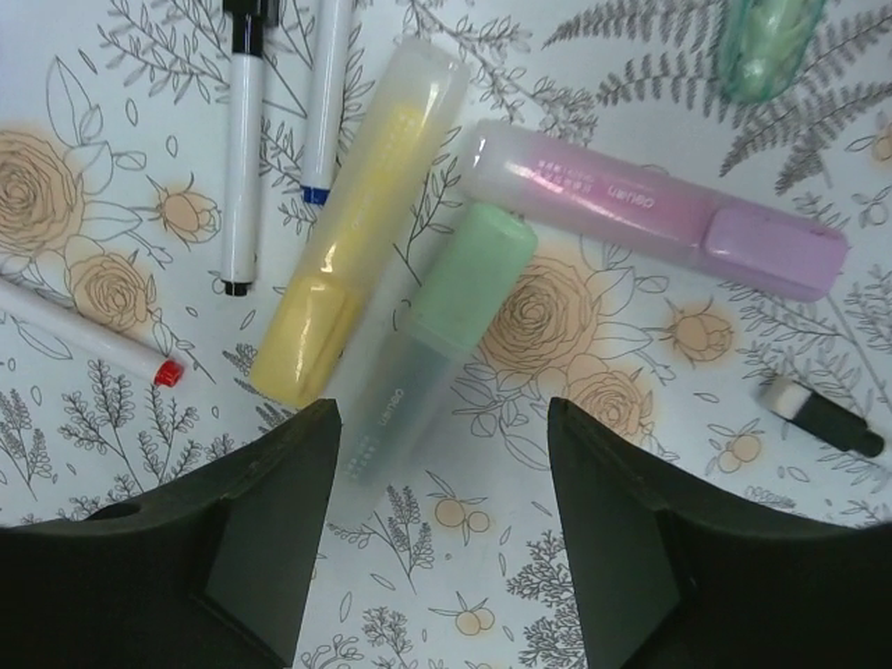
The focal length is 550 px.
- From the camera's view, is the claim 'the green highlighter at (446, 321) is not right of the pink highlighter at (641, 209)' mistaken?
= no
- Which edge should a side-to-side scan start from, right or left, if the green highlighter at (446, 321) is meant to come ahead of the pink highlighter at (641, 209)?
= left
